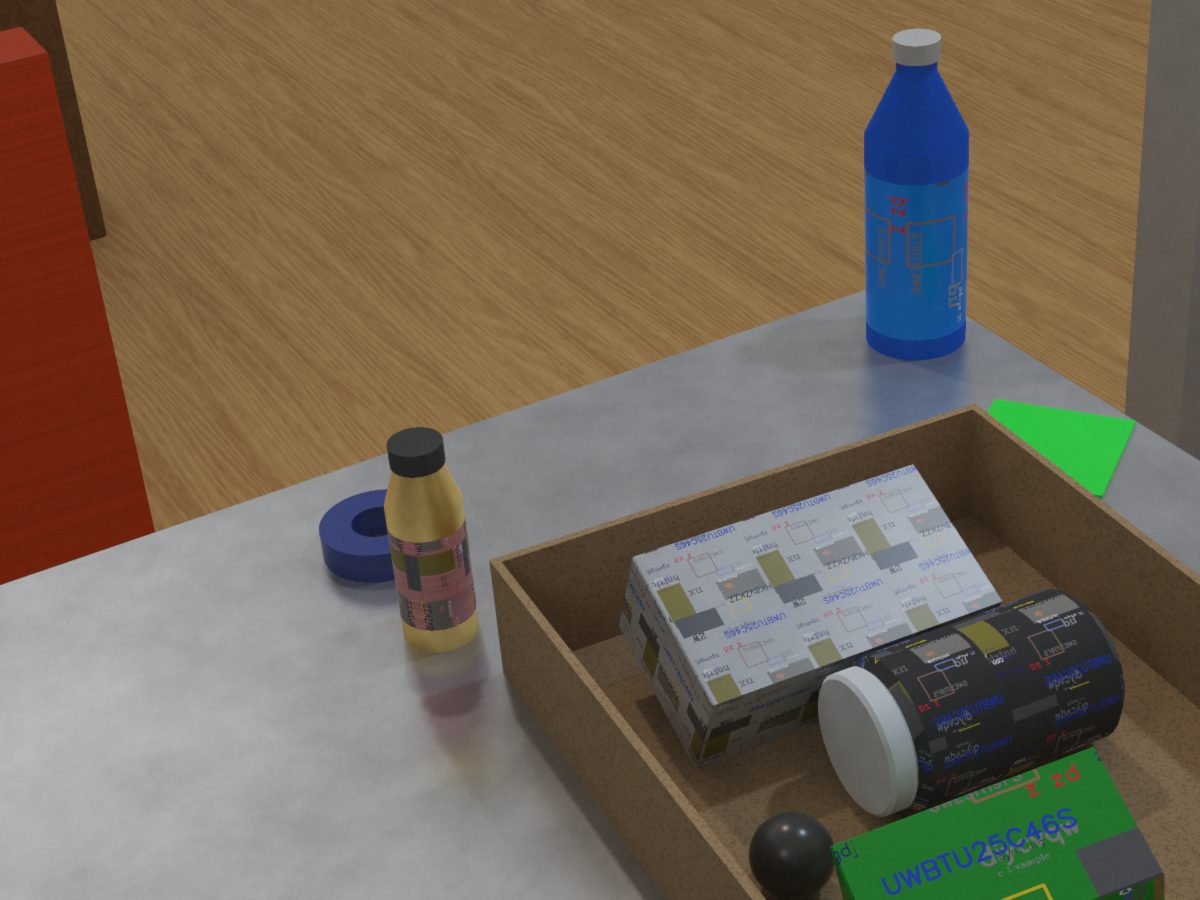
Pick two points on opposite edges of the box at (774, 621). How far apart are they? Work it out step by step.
Real size ≈ 17.7 cm
Opposite edges: (643, 670), (969, 550)
Apparent size = √((969 - 643)² + (670 - 550)²) = 347 px
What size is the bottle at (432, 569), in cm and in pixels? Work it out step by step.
Real size ≈ 12.9 cm
Opposite edges: (412, 428), (444, 651)
Apparent size = √((444 - 412)² + (651 - 428)²) = 225 px
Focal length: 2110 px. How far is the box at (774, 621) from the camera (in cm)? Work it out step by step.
Depth = focal length · real size / apparent size = 2110 · 17.7 / 347 = 107.6 cm
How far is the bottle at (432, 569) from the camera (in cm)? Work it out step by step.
Depth = focal length · real size / apparent size = 2110 · 12.9 / 225 = 121.0 cm
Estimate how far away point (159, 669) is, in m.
1.167
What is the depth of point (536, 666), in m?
1.075
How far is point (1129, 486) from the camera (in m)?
1.249
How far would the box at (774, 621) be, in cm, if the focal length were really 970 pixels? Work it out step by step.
Depth = focal length · real size / apparent size = 970 · 17.7 / 347 = 49.5 cm
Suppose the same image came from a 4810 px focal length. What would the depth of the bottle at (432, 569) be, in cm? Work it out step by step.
Depth = focal length · real size / apparent size = 4810 · 12.9 / 225 = 275.8 cm
